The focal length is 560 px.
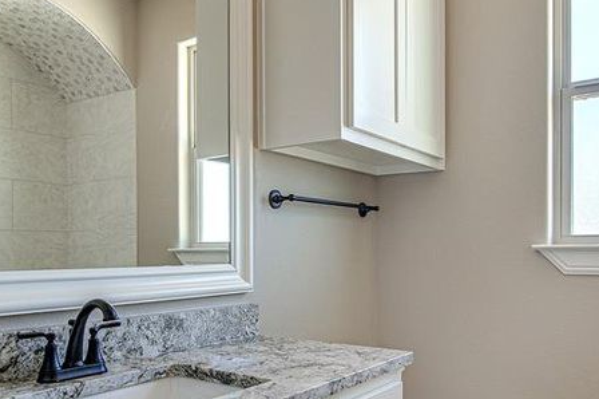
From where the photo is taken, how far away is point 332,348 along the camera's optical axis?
151 cm

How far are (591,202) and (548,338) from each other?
515mm

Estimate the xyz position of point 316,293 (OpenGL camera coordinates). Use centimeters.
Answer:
(6, -35, -206)

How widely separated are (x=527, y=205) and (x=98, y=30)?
158 cm

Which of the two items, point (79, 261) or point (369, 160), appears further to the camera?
point (369, 160)

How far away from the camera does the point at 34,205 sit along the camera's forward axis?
1238 millimetres

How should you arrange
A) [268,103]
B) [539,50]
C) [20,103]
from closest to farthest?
1. [20,103]
2. [268,103]
3. [539,50]

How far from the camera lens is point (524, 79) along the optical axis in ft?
7.14

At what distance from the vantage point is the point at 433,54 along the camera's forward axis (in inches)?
86.7

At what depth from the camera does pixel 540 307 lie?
2.07 metres

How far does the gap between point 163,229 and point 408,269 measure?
1217mm

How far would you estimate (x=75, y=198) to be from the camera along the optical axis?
132cm

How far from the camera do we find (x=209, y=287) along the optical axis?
1591mm

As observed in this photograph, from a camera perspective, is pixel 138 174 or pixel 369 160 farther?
pixel 369 160

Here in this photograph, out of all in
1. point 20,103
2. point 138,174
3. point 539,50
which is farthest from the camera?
point 539,50

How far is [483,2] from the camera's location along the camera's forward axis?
2.29 metres

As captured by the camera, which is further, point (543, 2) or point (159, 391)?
point (543, 2)

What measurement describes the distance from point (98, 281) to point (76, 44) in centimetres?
56

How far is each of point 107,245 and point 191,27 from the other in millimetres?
681

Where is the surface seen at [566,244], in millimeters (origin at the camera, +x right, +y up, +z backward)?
(972, -169, -2069)

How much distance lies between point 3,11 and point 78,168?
0.36 m

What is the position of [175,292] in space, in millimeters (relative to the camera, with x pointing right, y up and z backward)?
(-332, -252, -1492)

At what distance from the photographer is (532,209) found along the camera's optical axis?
212 cm
